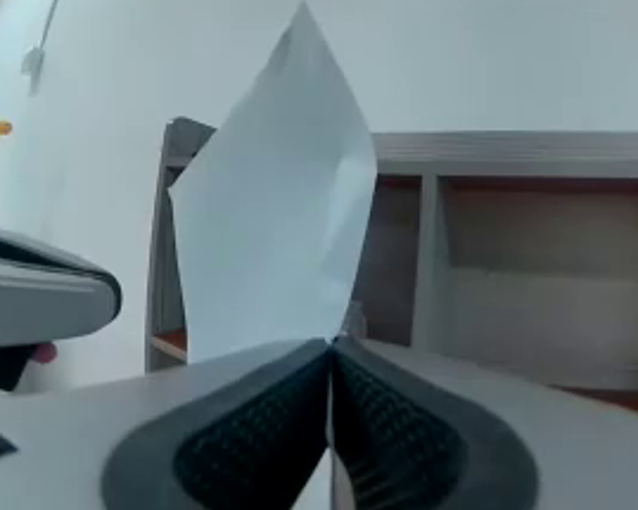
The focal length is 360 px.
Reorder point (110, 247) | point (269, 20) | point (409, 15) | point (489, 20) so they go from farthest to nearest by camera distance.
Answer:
point (110, 247), point (269, 20), point (409, 15), point (489, 20)

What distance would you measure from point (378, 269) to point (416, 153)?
0.461 ft

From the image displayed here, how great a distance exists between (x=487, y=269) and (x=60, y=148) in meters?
1.005

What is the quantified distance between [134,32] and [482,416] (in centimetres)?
90.4

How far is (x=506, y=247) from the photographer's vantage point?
0.351 metres

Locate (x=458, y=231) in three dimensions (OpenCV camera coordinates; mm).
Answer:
(151, -22, 372)

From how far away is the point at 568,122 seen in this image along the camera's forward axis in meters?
0.308

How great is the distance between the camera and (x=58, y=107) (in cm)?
83.0

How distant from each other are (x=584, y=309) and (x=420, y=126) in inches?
10.50

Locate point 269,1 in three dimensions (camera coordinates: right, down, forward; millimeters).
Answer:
(-87, -399, 477)

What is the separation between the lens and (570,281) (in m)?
0.323

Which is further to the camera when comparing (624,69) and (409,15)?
(409,15)

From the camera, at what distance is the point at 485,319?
1.203ft

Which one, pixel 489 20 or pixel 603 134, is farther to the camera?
pixel 489 20

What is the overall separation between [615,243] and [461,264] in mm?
162

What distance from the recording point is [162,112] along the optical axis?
1.969 ft

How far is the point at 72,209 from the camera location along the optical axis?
768mm

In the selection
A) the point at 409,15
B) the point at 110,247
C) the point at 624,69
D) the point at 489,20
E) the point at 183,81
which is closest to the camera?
the point at 624,69

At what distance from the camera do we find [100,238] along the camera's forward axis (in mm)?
704

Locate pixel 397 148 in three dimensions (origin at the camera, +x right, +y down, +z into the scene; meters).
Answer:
(0.089, -0.119, 0.386)

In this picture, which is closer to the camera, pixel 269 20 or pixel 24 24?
pixel 269 20

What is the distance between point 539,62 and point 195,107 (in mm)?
520

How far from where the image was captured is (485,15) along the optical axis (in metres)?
0.333
